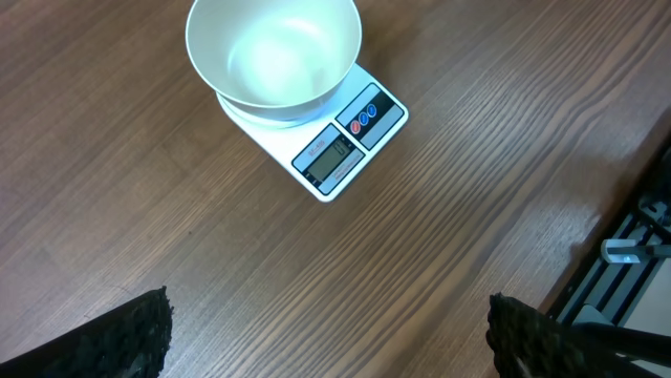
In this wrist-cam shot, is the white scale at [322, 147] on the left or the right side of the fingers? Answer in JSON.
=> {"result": "left"}
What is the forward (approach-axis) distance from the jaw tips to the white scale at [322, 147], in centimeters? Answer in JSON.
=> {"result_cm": 29.3}
